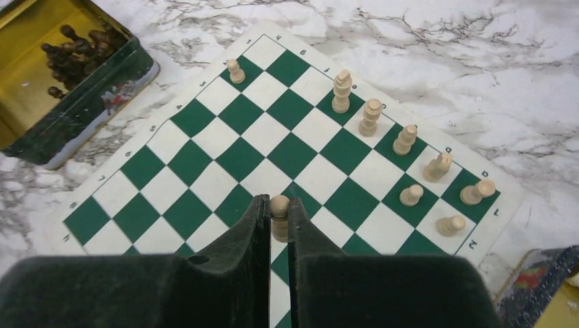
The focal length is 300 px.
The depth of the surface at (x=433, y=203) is 26.4 centimeters.
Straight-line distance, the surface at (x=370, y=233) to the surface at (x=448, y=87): 17.2 centimeters.
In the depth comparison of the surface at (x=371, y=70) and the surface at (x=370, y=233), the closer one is the surface at (x=370, y=233).
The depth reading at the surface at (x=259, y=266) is 7.6 centimeters.
